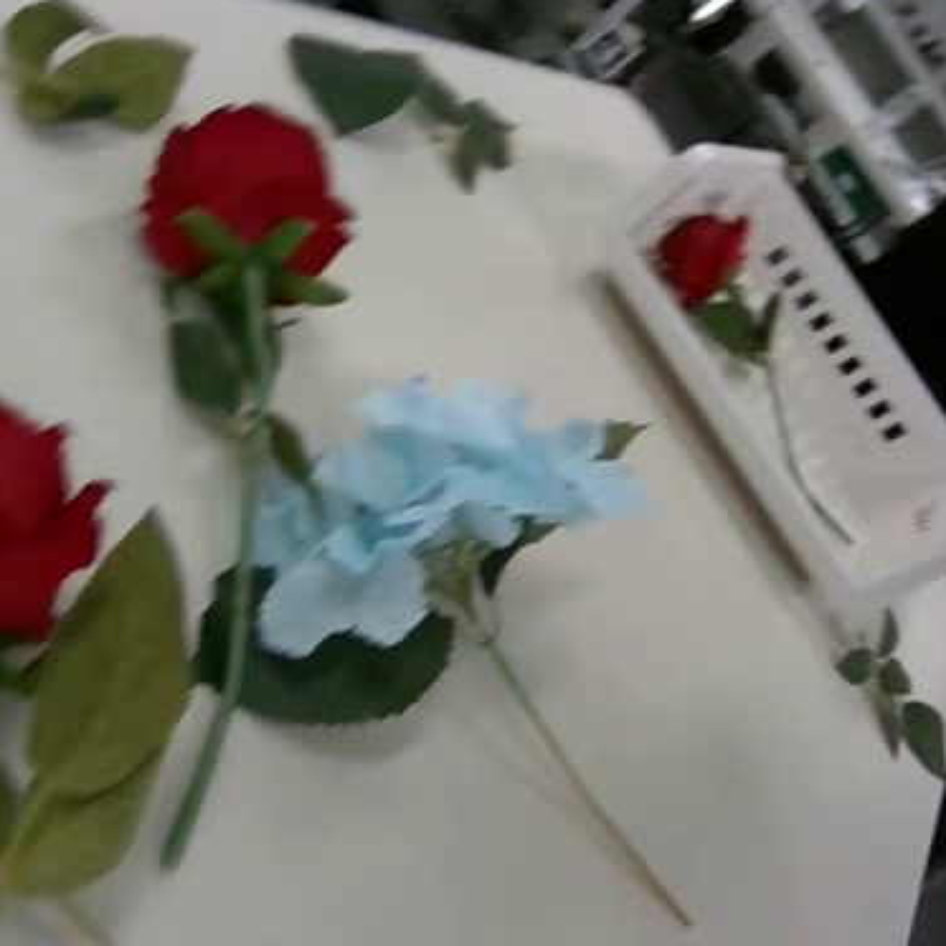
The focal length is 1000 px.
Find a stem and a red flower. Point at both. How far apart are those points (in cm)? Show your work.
Stem: pixel (505, 668), depth ≈ 46.0 cm
Red flower: pixel (696, 257), depth ≈ 82.8 cm
Offset across the image ≈ 34.2 cm
Depth offset = 82.8 − 46.0 = 36.8 cm
Distance = √(offset across the image² + depth offset²) = √(34.2² + 36.8²) = 50.2 cm
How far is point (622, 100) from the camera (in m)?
1.113
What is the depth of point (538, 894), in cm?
41.3
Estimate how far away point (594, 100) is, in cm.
104.0
